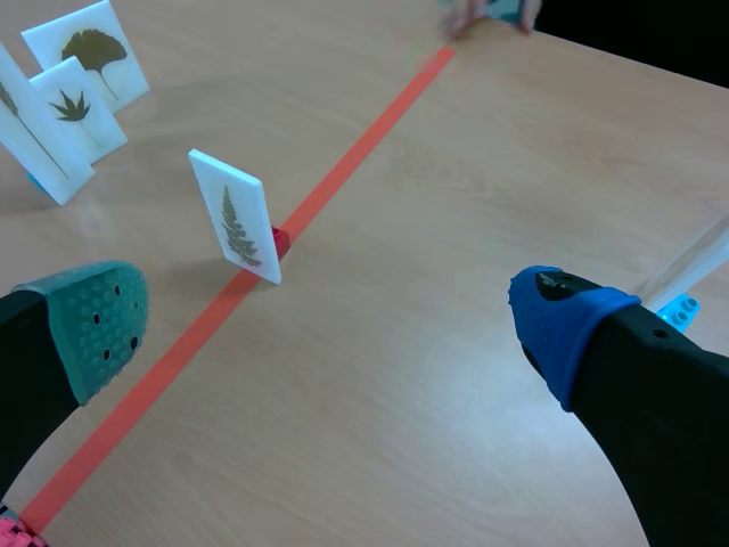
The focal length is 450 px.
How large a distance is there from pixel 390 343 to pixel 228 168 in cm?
17.6

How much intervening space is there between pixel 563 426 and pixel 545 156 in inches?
10.72

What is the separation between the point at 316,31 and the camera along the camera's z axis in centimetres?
57.0

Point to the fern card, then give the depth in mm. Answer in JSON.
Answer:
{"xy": [235, 225], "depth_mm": 330}

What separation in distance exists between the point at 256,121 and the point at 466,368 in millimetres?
339

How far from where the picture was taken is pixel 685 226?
1.356ft

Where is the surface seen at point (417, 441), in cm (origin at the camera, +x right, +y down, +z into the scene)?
(3.2, 12.0, 31.4)

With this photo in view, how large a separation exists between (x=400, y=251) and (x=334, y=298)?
7.3 centimetres

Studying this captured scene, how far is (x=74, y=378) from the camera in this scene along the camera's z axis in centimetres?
8.9

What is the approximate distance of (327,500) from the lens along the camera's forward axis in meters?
0.294

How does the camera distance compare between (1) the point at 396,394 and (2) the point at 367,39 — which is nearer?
(1) the point at 396,394

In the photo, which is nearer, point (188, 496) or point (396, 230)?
point (188, 496)

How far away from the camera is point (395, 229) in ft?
1.339

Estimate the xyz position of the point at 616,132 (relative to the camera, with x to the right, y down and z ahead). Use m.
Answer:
(0.266, -0.150, 0.478)

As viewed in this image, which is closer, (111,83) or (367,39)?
(111,83)

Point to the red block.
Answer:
(280, 241)

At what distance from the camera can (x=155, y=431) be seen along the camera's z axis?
0.315 m

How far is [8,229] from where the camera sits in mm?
405

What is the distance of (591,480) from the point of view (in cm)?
30.0
